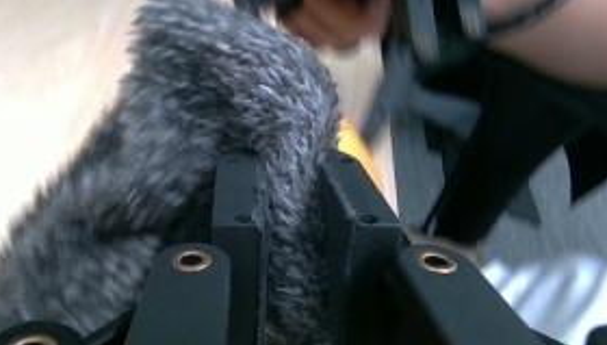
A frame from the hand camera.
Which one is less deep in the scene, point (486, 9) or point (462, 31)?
point (462, 31)
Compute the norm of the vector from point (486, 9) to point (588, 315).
approximately 22.0 cm
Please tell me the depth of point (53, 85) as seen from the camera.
approximately 27.0 cm
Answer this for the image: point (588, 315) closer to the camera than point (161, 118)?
no
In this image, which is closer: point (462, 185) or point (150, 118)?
point (150, 118)
